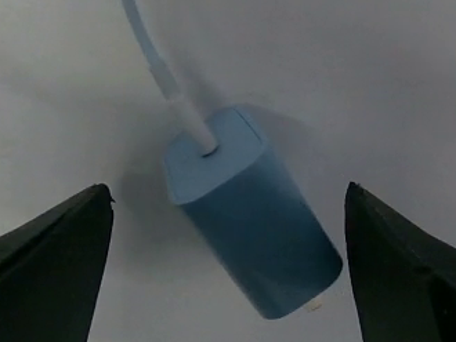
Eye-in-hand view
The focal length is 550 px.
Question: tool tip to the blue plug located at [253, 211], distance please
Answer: roughly 28 millimeters

